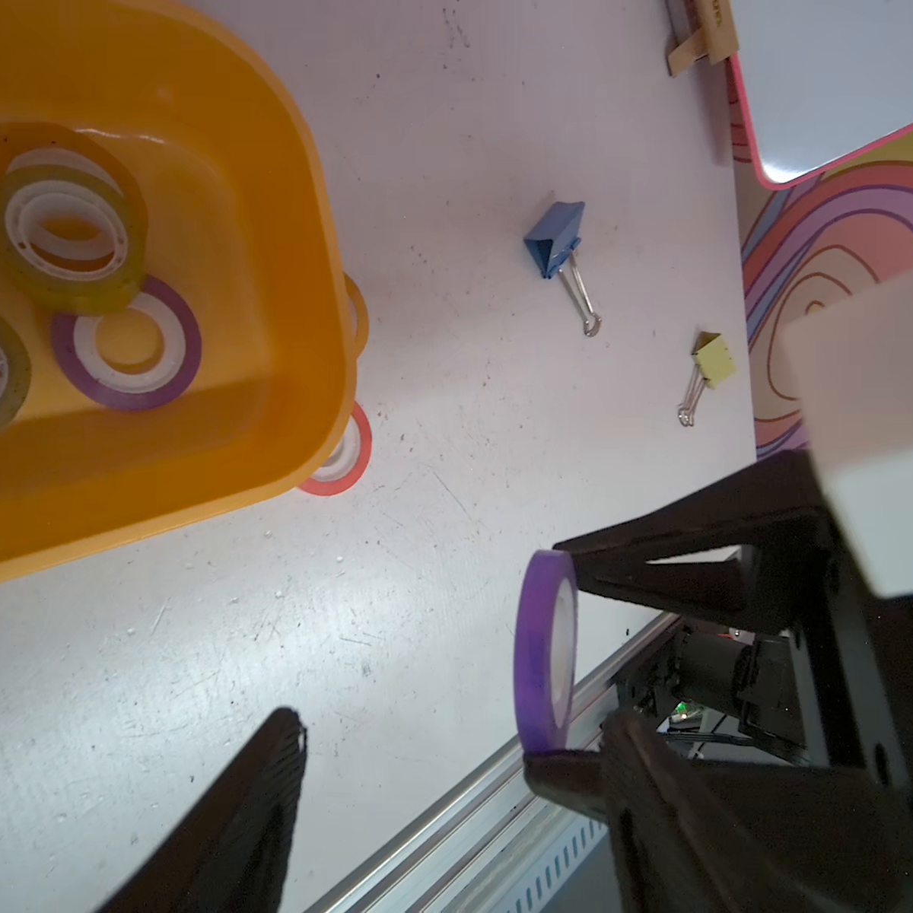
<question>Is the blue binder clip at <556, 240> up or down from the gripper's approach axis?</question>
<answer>Up.</answer>
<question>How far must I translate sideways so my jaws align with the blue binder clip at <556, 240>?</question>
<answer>Right 7.7 centimetres.</answer>
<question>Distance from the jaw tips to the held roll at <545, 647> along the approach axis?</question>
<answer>4.4 centimetres.</answer>
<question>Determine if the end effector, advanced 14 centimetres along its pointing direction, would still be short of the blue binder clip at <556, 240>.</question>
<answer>Yes.</answer>
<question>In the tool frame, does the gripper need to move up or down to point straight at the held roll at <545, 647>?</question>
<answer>Down.</answer>
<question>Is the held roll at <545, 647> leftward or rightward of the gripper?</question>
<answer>Right.</answer>
